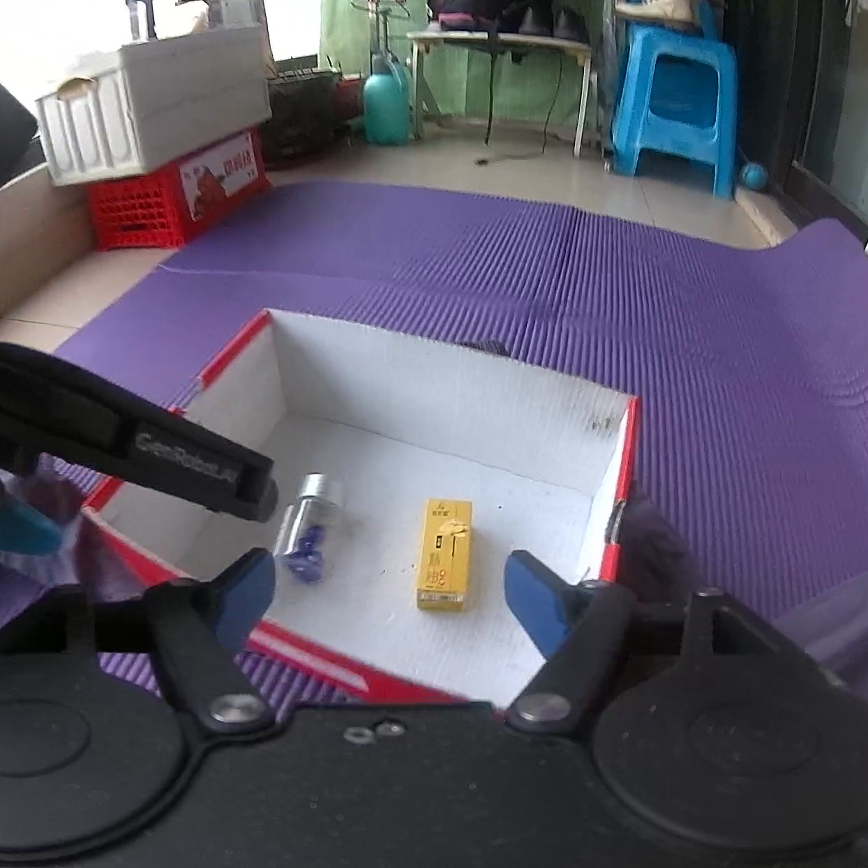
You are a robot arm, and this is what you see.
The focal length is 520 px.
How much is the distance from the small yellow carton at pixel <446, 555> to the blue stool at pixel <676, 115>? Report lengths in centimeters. Somewhere around 139.6 cm.
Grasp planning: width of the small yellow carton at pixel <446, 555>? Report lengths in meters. Close to 0.032 m.
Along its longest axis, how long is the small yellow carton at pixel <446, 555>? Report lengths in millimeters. Maybe 77 mm.
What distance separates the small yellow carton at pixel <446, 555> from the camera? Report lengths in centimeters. Roughly 33.2 cm.
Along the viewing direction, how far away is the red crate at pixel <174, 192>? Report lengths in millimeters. Approximately 791 mm.
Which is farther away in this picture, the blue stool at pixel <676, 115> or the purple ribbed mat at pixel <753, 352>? The farther one is the blue stool.
